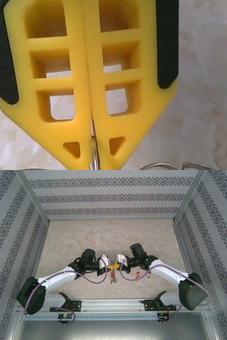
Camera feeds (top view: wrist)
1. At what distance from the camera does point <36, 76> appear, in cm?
9 cm
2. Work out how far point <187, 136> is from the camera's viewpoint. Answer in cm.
27 cm
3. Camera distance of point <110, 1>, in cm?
8 cm
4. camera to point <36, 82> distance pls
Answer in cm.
8 cm
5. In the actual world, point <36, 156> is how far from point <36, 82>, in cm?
18 cm
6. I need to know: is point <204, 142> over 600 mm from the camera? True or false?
False
